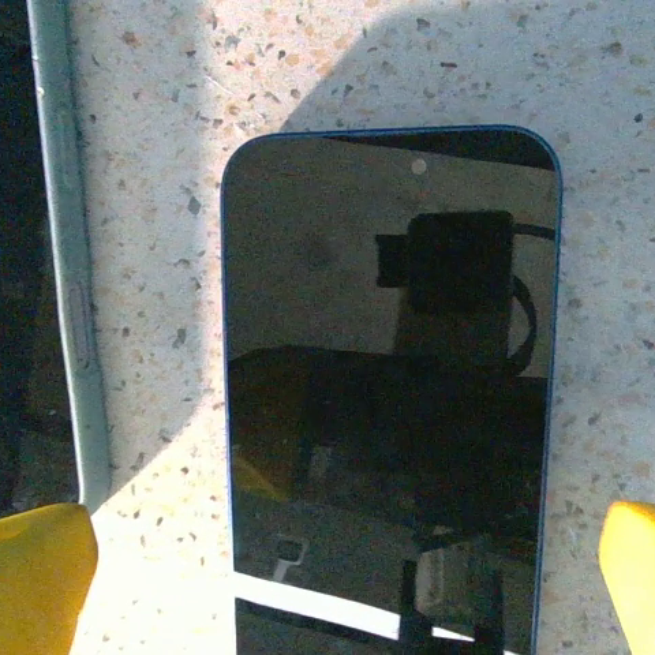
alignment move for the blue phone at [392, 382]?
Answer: right: 10 millimetres, up: 10 millimetres
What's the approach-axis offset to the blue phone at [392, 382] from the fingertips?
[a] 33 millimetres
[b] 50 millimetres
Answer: [a] 33 millimetres
